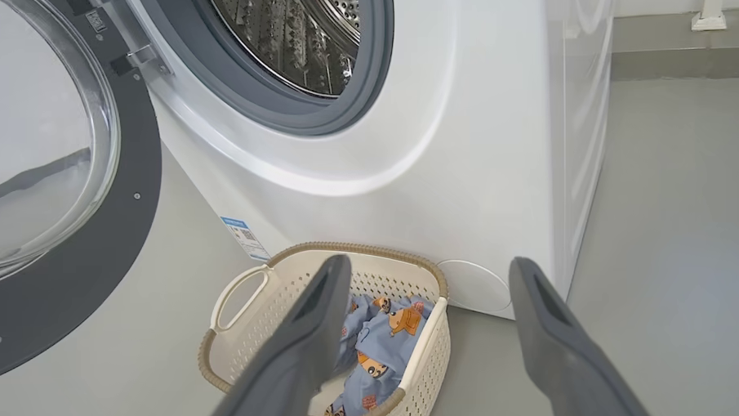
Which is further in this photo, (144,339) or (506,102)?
(144,339)

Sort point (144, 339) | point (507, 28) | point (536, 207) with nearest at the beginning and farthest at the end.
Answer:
point (507, 28), point (536, 207), point (144, 339)

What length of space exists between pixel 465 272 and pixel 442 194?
0.12 metres

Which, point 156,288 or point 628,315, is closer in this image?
point 628,315

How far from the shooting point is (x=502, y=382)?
486 millimetres

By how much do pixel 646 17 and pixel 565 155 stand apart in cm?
94.1

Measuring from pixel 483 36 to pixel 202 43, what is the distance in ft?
1.22

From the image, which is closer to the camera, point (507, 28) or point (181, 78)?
point (507, 28)

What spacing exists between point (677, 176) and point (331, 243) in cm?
59.3

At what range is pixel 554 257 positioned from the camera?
406 mm

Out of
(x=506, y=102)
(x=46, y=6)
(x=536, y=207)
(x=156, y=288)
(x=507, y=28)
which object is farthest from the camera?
(x=156, y=288)

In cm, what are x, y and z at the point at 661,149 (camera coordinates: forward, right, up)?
(70.6, 55.0, 11.1)

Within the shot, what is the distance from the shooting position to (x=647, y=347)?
17.89 inches

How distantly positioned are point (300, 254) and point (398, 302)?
6.18 inches

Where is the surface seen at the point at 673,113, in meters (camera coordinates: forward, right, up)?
(0.776, 0.633, 0.198)

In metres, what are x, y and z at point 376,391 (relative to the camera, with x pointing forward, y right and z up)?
(0.437, 0.008, -0.194)

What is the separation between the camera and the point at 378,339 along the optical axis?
453 mm

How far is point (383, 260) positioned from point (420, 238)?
74 mm

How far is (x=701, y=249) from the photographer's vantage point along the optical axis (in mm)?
525

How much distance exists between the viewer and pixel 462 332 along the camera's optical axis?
0.56 m

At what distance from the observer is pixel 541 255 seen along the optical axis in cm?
40.9

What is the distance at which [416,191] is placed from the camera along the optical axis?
44.2 centimetres

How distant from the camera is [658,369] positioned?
432 mm
